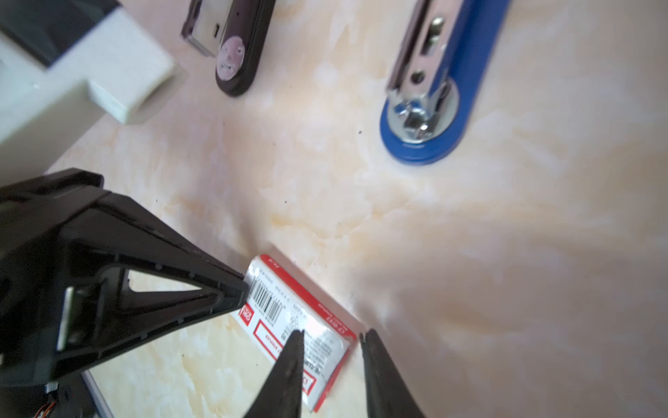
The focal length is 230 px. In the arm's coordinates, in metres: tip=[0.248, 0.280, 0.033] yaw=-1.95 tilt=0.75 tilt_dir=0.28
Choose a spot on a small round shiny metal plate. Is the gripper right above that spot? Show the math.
Small round shiny metal plate: pixel (230, 54)
Where the gripper would land: (355, 322)
Gap right in the picture ≈ -0.087 m
Gap up in the picture ≈ 0.158 m
Picture right, in the arm's axes = (cos(yaw), sin(yaw)) = (cos(-1.95), sin(-1.95)) = (-0.370, -0.929)
Picture up, in the arm's axes = (-sin(yaw), cos(yaw)) = (0.929, -0.370)
Move = gap right * picture right + gap up * picture up = -0.087 * (-0.370, -0.929) + 0.158 * (0.929, -0.370) = (0.179, 0.022) m
Goal = tip + move = (0.248, 0.280) + (0.179, 0.022) = (0.427, 0.302) m
Distance to move = sqrt(0.179^2 + 0.022^2) = 0.180 m
Lined up (within 0.02 m)? 0.180 >= 0.02, so no
